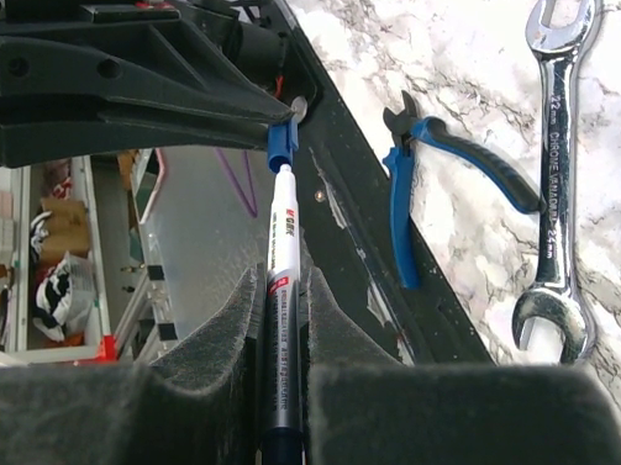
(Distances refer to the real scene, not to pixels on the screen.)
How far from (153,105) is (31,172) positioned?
8.462 ft

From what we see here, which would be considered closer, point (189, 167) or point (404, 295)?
point (404, 295)

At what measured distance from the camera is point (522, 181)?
11.75 inches

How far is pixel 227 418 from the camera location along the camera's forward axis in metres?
0.064

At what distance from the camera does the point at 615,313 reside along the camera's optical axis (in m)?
0.260

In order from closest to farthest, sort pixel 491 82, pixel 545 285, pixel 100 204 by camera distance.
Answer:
pixel 545 285 < pixel 491 82 < pixel 100 204

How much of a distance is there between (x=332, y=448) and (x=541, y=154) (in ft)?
0.984

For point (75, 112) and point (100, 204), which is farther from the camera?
point (100, 204)

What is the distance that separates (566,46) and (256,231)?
0.393m

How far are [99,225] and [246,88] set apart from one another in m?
2.367

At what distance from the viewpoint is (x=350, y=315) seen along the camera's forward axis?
0.436 metres

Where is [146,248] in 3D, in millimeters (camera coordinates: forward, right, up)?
(910, -308, -30)

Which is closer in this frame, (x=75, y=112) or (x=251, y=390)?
(x=251, y=390)

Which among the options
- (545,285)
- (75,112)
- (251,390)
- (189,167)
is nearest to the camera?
(251,390)

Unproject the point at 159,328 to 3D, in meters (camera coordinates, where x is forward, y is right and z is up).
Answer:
(0.803, -0.248, -0.158)

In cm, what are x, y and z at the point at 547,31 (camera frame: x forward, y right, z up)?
(28.7, 14.5, 12.3)

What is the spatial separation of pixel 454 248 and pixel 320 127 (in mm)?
204

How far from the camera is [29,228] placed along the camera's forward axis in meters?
2.120

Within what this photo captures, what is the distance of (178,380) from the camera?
0.225ft

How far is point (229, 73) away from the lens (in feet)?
0.759

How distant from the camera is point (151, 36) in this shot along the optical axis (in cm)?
22.3

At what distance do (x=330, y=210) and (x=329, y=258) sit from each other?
4.6 cm

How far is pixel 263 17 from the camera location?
1.897ft
